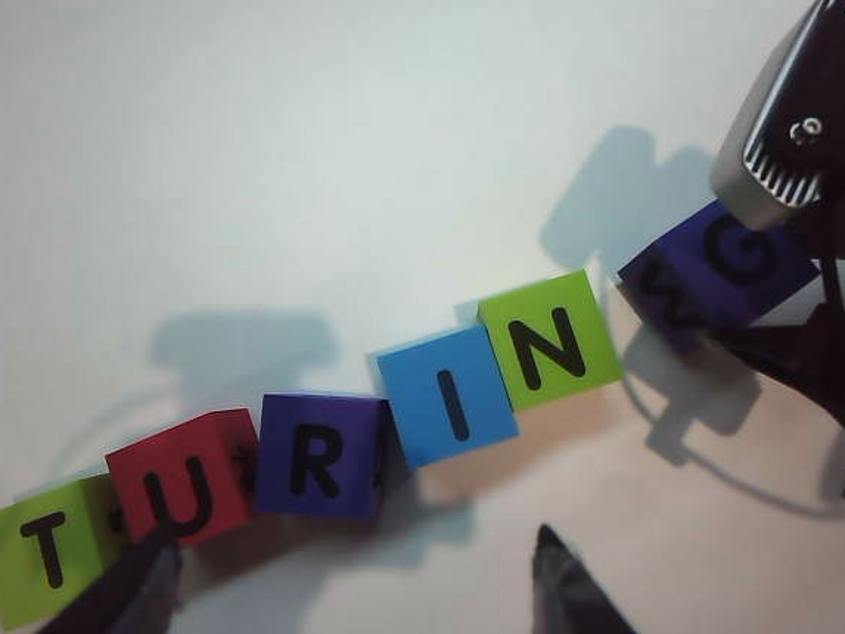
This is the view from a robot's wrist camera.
If someone looked at this image through the back of the sheet, on which side of the purple block @ (322, 448) would they see the red block @ (188, 472), left or right? -> Right.
If you nudge a selection box from the red block @ (188, 472) to the purple block @ (322, 448) on this image using arrow keys, do you press left or right? -> Right.
